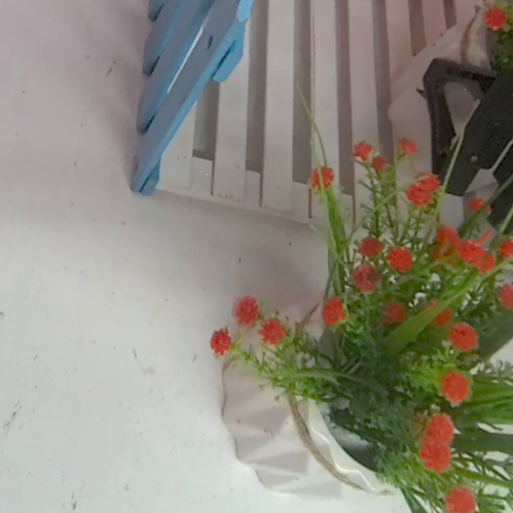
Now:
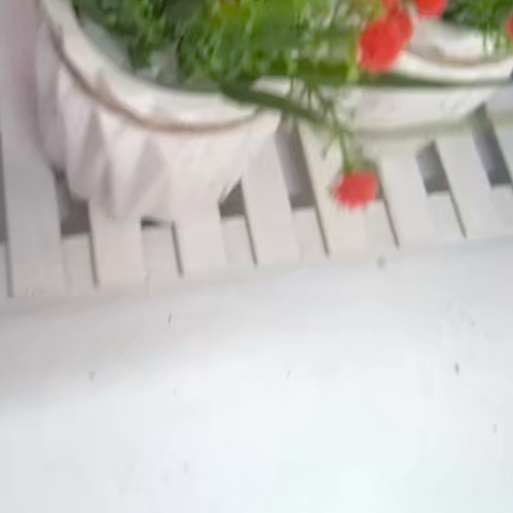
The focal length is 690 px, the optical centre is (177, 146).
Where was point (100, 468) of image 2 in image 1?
hidden
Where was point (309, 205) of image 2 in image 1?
hidden
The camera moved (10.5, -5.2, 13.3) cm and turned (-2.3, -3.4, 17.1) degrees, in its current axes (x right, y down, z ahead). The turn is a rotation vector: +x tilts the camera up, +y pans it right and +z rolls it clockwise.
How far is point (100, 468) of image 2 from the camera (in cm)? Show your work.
Match in image 1: hidden, so can't triangulate
Depth by eye ≈ 24.4 cm
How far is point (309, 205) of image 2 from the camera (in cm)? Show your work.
Match in image 1: hidden, so can't triangulate
Depth by eye ≈ 29.3 cm
